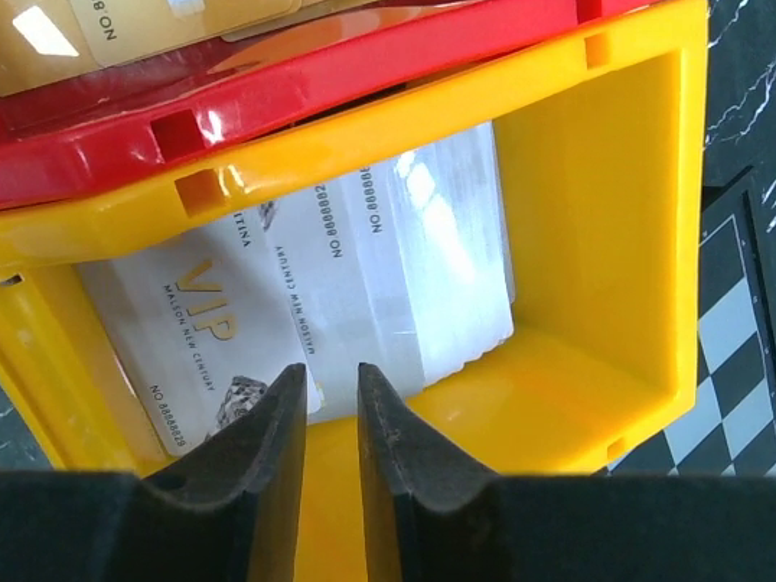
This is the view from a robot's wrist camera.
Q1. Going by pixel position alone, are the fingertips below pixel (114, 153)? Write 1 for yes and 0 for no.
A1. 1.

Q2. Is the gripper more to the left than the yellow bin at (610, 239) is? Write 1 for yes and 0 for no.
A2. 1

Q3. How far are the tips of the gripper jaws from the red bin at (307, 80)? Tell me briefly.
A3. About 7.7 cm from the red bin at (307, 80).

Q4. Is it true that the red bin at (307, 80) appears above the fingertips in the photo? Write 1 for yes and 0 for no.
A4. 1.

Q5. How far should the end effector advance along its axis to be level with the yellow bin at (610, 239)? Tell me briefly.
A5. I'd say 3.8 cm.

